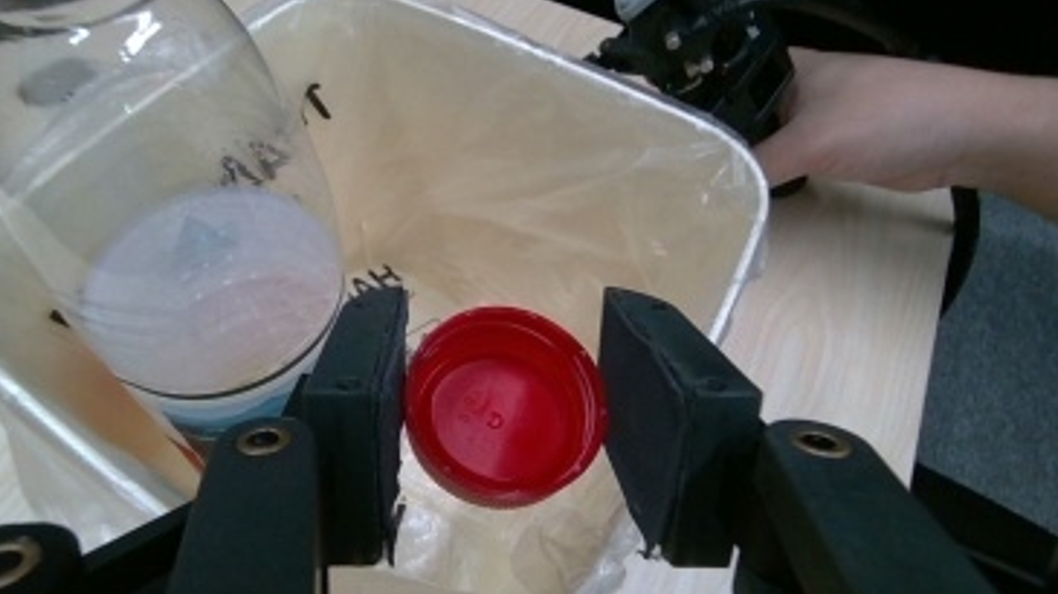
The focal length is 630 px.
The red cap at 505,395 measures 1.1 inches across.
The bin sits 8.7 inches from the camera.
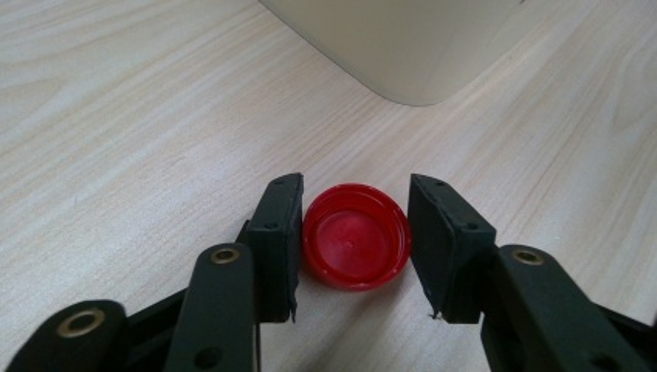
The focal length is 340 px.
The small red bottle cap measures 1.1 inches across.
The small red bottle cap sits 3.6 inches from the camera.
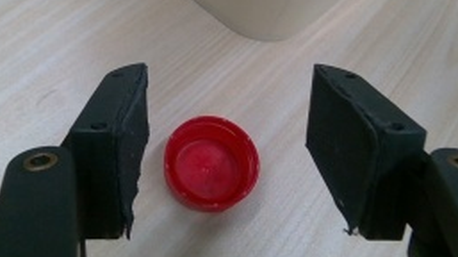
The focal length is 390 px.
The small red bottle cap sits 5.6 inches from the camera.
